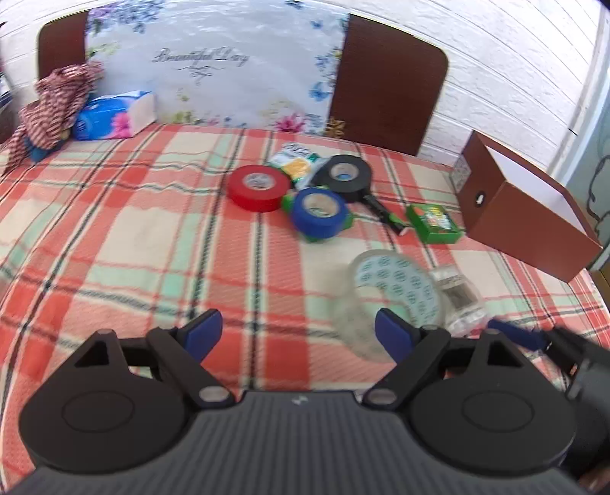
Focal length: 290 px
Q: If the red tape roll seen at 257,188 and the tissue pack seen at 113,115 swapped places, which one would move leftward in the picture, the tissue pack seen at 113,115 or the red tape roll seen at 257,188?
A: the red tape roll
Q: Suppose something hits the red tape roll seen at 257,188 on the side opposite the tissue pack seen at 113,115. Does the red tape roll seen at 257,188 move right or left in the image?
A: left
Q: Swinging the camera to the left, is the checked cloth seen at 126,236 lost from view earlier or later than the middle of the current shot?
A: later
